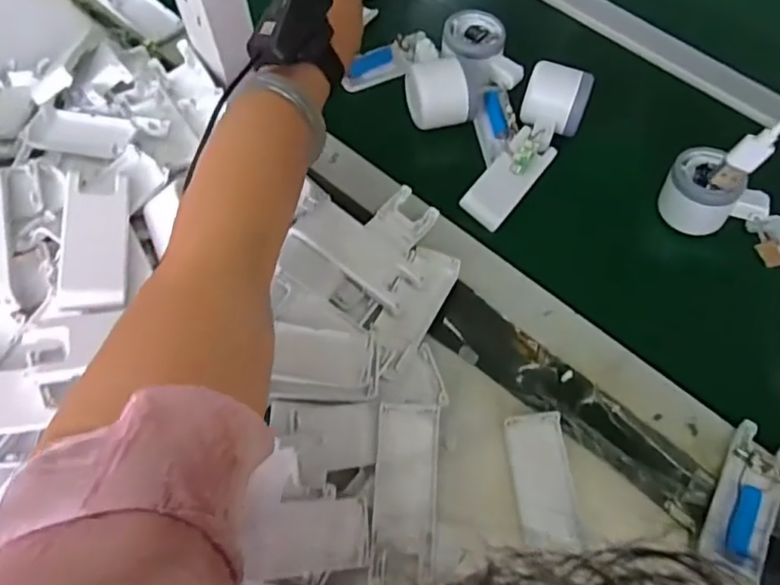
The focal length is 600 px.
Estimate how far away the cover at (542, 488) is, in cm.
38.9
